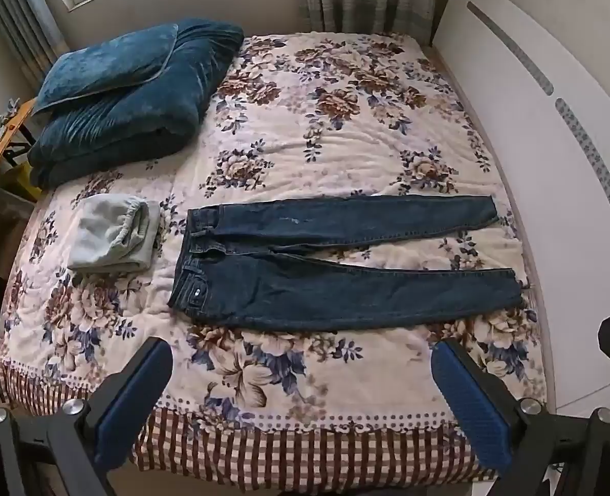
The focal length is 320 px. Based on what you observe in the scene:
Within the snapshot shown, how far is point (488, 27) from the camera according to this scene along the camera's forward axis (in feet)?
2.655

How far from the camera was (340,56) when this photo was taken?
1.117m

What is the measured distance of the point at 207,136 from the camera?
96.6 cm

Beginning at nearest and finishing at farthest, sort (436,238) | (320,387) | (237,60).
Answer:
(320,387) < (436,238) < (237,60)

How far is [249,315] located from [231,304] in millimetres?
52

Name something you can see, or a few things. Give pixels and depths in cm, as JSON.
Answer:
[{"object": "white headboard", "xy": [554, 154], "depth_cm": 62.3}, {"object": "pillow", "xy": [129, 94], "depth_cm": 87.3}, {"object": "floral bedspread", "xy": [349, 129], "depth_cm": 92.7}, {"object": "folded grey garment", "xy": [114, 231], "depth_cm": 72.8}]

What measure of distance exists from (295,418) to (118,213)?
0.675 meters

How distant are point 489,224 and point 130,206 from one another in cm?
97.7

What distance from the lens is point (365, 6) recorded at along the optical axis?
1213 millimetres

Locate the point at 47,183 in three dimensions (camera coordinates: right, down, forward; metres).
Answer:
(-1.056, -0.264, 0.944)

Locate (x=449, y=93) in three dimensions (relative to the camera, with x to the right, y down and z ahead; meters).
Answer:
(0.561, -0.596, 1.013)

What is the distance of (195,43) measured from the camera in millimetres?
984

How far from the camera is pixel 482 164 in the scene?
0.855 metres

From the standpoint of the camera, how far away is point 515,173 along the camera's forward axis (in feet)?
2.644

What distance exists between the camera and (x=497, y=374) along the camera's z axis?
588mm

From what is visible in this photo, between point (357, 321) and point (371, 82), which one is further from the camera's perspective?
point (371, 82)

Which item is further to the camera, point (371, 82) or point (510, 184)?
point (371, 82)

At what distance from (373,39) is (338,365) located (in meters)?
1.343
